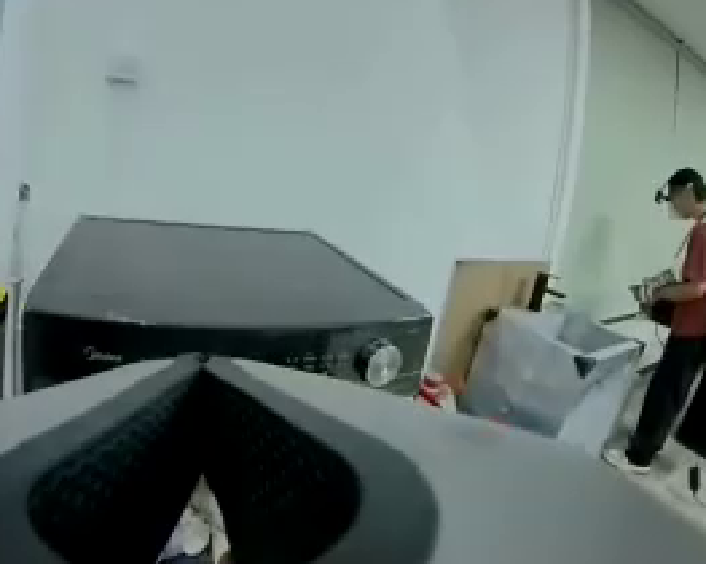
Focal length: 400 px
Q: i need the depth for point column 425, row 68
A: 1.388 meters
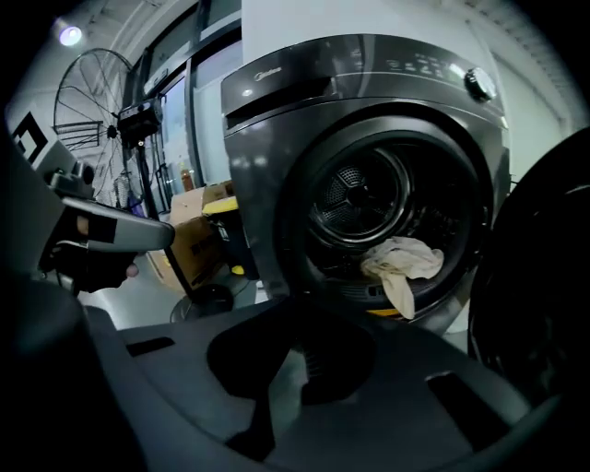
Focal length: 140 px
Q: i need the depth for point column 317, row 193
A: 0.223 meters
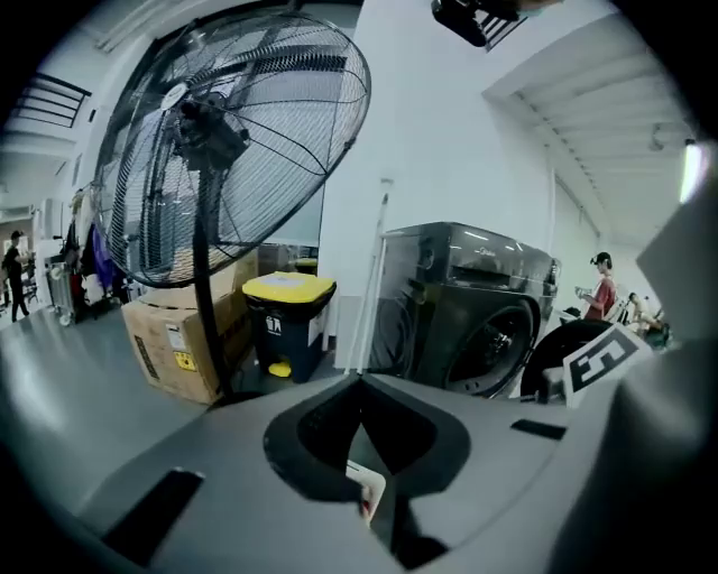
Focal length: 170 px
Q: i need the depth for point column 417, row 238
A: 0.462 meters
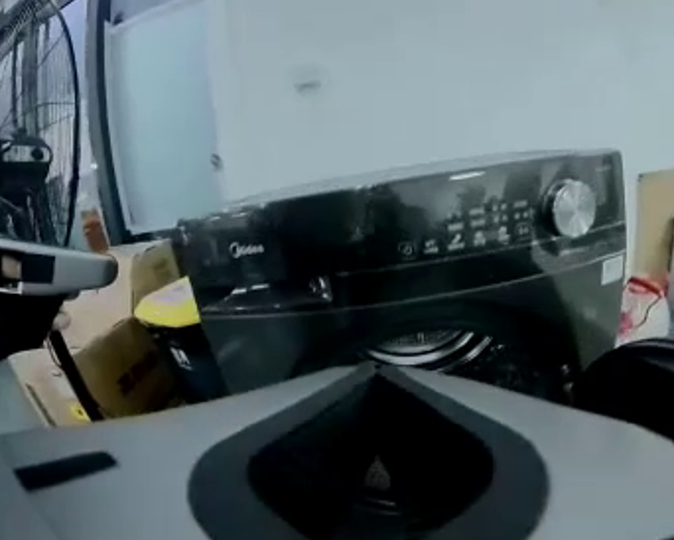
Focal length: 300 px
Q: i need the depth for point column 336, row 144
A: 1.003 meters
